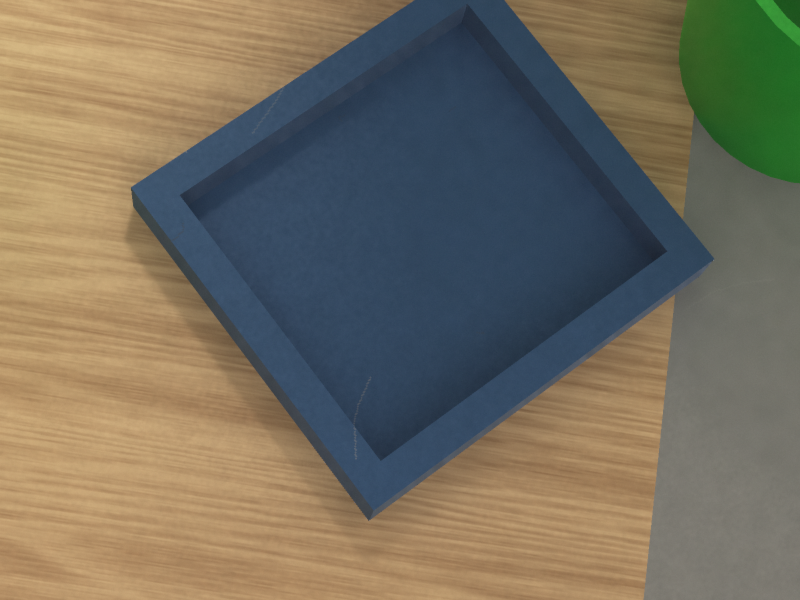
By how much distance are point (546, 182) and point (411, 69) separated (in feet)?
0.140

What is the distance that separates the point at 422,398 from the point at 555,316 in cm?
3.7

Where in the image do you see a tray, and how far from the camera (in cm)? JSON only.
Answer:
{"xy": [419, 239], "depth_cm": 43.8}

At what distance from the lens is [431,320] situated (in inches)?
17.04

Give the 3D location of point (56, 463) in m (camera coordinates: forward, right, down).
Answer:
(0.418, -0.077, 0.037)

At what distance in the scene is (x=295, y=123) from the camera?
436 mm

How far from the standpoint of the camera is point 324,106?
0.440 meters

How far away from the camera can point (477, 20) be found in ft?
1.461

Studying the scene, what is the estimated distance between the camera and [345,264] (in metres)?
0.435

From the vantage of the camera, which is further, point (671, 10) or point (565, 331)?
point (671, 10)

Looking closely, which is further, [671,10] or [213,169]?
[671,10]

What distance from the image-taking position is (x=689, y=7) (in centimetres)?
43.3

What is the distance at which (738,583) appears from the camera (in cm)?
42.6

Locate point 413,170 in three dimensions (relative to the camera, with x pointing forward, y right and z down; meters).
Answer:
(0.443, 0.003, -0.031)

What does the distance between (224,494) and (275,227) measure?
0.064 metres

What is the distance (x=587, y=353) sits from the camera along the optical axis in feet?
1.393

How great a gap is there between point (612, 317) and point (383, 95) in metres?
0.078

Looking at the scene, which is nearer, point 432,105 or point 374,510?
point 374,510
